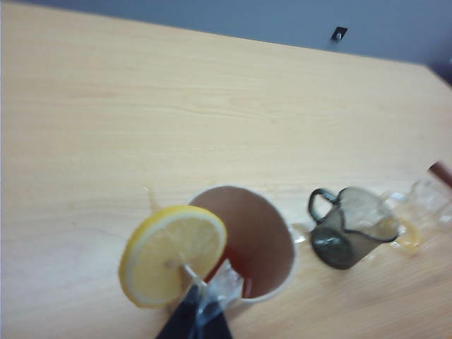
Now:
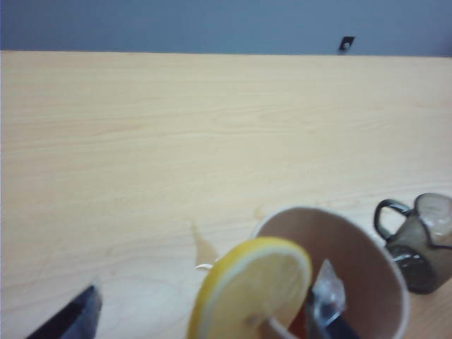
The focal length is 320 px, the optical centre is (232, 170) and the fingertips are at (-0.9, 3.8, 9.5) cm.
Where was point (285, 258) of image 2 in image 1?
[203, 222]
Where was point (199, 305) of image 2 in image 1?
[128, 249]
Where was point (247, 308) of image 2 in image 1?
[166, 255]
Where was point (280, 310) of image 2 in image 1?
[195, 259]
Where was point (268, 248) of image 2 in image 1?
[188, 212]
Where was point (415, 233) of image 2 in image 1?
[336, 218]
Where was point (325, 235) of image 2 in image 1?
[249, 211]
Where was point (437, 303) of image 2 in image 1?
[350, 277]
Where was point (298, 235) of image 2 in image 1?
[228, 209]
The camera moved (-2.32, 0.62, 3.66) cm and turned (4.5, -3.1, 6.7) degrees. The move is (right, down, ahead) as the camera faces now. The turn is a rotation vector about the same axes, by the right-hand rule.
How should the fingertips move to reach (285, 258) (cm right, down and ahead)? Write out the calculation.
Same point in image 1: (203, 222)
Lens distortion: small
With the camera's turn undone = (203, 222) rotated by (-4.5, 3.1, -6.7) degrees = (228, 250)
Shift in x = 228 - 285 = -57 px
Pixels from centre = 228 - 232 = -4 px
Depth = (focal length * move right - pixels from centre * move ahead) / shift = (320 * (-2.32) - (-4) * 3.66) / (-57) = (-742.4 - (-14.64)) / (-57) = -727.76 / (-57) = 12.8 cm
Right of the camera = (x - centre x) * depth / focal length = (285 - 232) * 12.8 / 320 = 2.1 cm
Down from the camera = (y - centre y) * depth / focal length = (258 - 170) * 12.8 / 320 = 3.5 cm
Offset = (right, down, depth) - fingertips = (2.1, 3.5, 12.8) - (-0.9, 3.8, 9.5) = (3.0, -0.3, 3.3) cm
Is that point where the fingertips would close? no
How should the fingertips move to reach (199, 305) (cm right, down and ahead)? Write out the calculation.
Same point in image 1: (128, 249)
Lens distortion: small
With the camera's turn undone = (128, 249) rotated by (-4.5, 3.1, -6.7) degrees = (156, 286)
Shift in x = 156 - 199 = -43 px
Pixels from centre = 156 - 232 = -76 px
Depth = (focal length * move right - pixels from centre * move ahead) / shift = (320 * (-2.32) - (-76) * 3.66) / (-43) = (-742.4 - (-278.16)) / (-43) = -464.24 / (-43) = 10.8 cm
Right of the camera = (x - centre x) * depth / focal length = (199 - 232) * 10.8 / 320 = -1.1 cm
Down from the camera = (y - centre y) * depth / focal length = (305 - 170) * 10.8 / 320 = 4.6 cm
Offset = (right, down, depth) - fingertips = (-1.1, 4.6, 10.8) - (-0.9, 3.8, 9.5) = (-0.2, 0.8, 1.3) cm
Is that point where the fingertips would close? maybe
